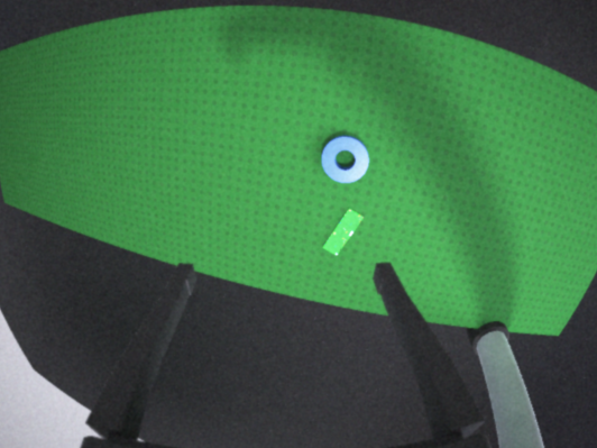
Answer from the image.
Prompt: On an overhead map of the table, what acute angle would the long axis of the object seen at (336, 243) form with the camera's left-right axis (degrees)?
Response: 62 degrees

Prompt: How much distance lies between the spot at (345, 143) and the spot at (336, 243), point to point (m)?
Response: 0.18 m

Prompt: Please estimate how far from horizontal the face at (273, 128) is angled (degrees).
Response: 0 degrees

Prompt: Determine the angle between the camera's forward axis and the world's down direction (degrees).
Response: 27 degrees

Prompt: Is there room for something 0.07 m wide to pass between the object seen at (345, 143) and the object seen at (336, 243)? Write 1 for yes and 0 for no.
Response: 0

